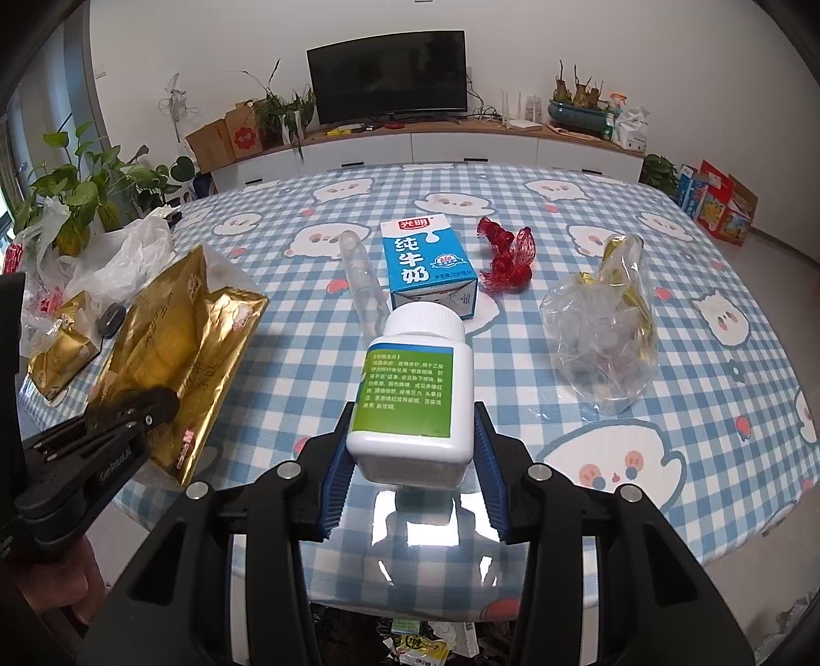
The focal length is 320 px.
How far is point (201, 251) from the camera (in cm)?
18.8
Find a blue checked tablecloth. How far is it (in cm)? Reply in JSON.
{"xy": [615, 215], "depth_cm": 37.5}
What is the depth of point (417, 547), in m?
0.147
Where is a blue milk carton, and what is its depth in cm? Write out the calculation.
Position in the image: (428, 267)
Edges: (388, 275), (470, 264)
Size in pixels = sqrt((470 - 388)^2 + (275 - 264)^2) = 83 px
True size ≈ 6.3 cm
Depth = focal length * true size / size in pixels = 320 * 6.3 / 83 = 24.3 cm
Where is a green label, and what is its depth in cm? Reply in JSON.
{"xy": [413, 390], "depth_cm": 9.9}
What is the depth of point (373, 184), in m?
0.465
